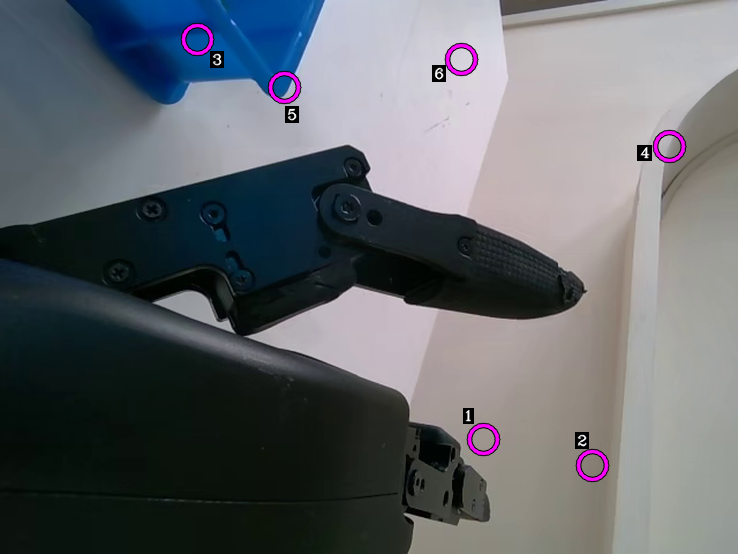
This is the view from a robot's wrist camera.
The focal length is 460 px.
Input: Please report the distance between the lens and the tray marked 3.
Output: Roughly 175 mm from the viewpoint.
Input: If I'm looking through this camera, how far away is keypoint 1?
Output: Somewhere near 604 mm.
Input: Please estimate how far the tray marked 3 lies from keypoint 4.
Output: Just about 625 mm.
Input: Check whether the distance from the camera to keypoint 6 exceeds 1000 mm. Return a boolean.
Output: false
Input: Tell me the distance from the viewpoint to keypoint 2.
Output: That's 559 mm.
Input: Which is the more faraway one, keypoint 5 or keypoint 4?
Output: It would be keypoint 4.
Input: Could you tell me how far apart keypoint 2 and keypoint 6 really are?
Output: Straight line: 523 mm.
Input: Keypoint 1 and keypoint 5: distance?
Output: Looks like 538 mm.
